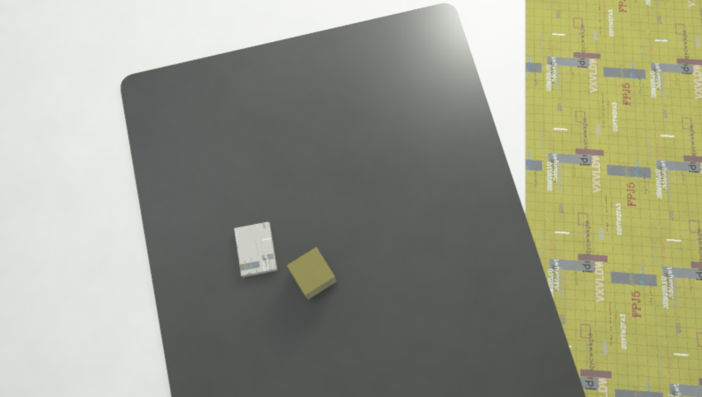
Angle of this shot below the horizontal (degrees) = 75
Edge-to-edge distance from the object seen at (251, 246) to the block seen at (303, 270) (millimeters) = 15
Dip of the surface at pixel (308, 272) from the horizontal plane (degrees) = 0
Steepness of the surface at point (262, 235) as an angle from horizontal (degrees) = 0
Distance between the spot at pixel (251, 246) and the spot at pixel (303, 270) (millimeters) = 77
